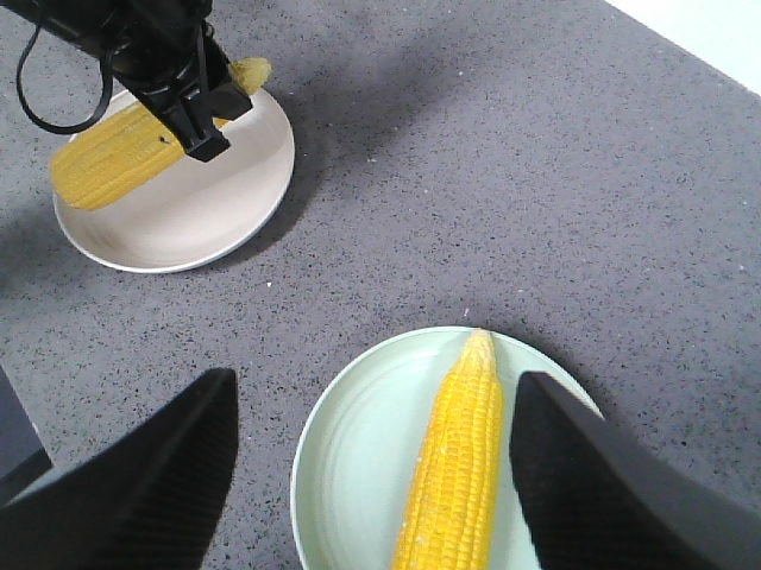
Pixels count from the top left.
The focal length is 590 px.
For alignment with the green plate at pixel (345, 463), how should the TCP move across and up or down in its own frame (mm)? 19 left and 175 down
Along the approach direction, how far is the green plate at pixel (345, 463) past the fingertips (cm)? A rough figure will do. 20
